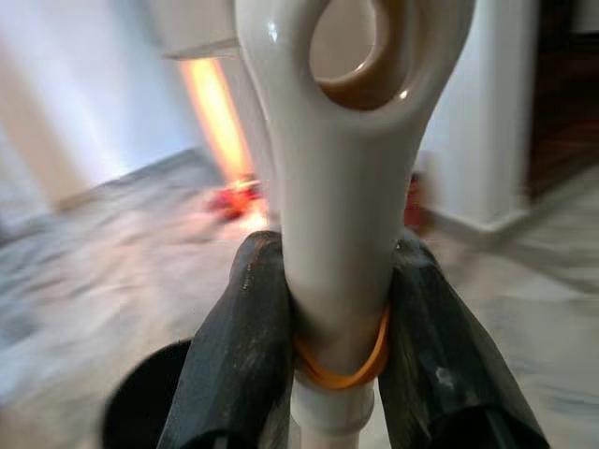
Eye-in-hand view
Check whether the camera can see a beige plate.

No.

Measure how far the point at 266,279 and the cream broom handle near 339,215 are from each other. In centimetres, please. Not visible? Then just say 'missing'.

The segment joining the point at 266,279 and the cream broom handle near 339,215 has a length of 1.8 centimetres.

Let me know the depth of the point at 346,417. In centimetres, please.

The camera is separated from the point at 346,417 by 9.5 centimetres.

What is the distance between the camera and the point at 556,332? In centimetres, please.

The depth of the point at 556,332 is 92.0 centimetres.

